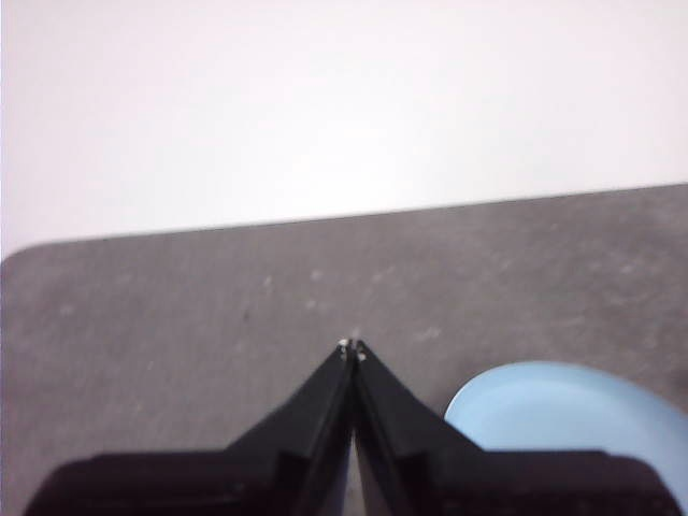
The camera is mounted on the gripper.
Measured from the camera, the farther of the spot at pixel <578, 56> and the spot at pixel <202, 17> is the spot at pixel <578, 56>.
Measured from the camera, the spot at pixel <331, 86> is 74.4 centimeters away.
Looking through the camera, the spot at pixel <397, 174> is about 83.3 centimeters away.
The estimated depth of the spot at pixel <4, 189> from the camera is 71.2 centimeters.
